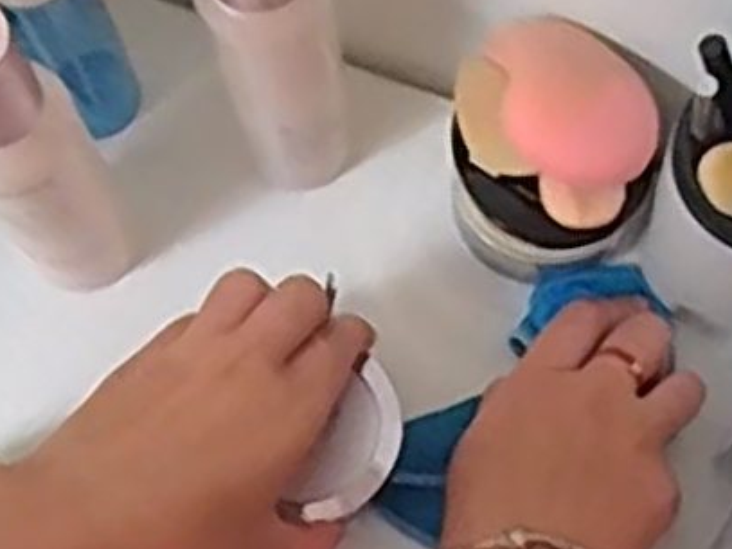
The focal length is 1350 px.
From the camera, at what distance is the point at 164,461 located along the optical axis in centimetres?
40.7

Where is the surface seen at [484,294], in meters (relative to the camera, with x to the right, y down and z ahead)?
(0.048, 0.008, 0.546)

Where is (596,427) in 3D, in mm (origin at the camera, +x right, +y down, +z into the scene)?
(82, 54, 476)

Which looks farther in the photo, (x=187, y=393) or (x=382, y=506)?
(x=382, y=506)

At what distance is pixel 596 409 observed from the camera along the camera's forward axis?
48.0cm

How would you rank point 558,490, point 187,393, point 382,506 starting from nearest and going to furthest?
point 187,393
point 558,490
point 382,506

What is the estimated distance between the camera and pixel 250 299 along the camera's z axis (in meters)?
0.457

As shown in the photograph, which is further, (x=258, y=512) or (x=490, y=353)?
(x=490, y=353)

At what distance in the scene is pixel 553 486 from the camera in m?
0.466

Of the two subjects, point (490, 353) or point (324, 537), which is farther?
point (490, 353)

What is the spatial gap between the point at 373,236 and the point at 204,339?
0.136 meters

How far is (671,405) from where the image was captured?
1.632 feet

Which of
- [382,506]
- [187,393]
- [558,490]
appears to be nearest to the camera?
[187,393]

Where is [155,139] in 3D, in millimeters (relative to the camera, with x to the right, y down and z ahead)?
(-90, -58, 586)

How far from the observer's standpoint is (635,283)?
1.769ft

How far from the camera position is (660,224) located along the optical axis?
0.541 meters

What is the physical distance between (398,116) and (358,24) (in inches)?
2.64

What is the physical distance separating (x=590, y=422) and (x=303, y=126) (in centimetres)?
15.9

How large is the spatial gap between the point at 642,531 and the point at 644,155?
0.132 meters

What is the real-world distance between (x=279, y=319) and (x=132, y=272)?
127mm

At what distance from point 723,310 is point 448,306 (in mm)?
110

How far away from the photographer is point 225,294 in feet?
1.507

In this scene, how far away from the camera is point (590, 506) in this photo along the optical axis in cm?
46.4
